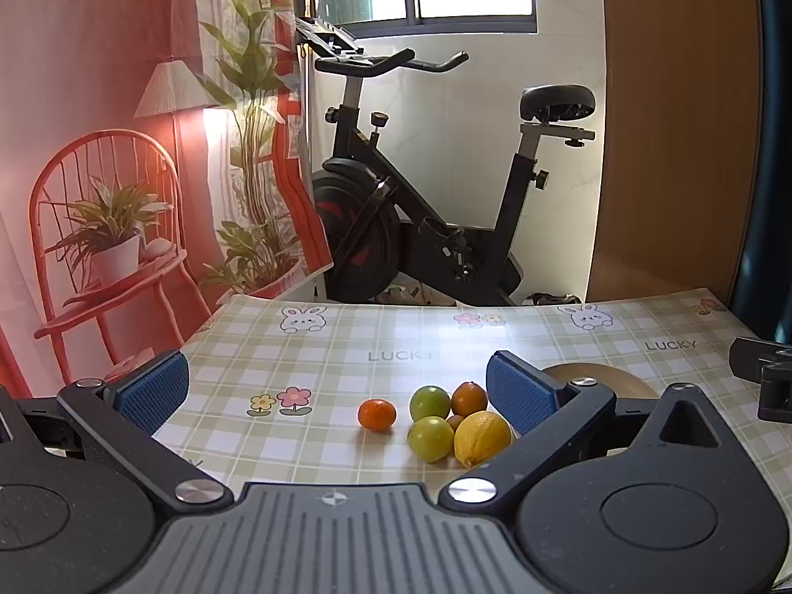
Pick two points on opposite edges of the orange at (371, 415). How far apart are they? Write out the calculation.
Physical size ≈ 4.2 cm
Endpoints: (357, 415), (396, 415)
Apparent size = 396 - 357 = 39 px
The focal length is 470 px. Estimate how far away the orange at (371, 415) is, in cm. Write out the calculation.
Distance = focal length * physical size / apparent size = 470 * 4.2 / 39 = 50.6 cm
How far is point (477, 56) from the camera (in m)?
1.373
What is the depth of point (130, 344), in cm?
100.1
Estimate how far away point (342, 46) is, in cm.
138.6
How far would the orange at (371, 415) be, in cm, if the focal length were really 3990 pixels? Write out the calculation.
Distance = focal length * physical size / apparent size = 3990 * 4.2 / 39 = 429.7 cm
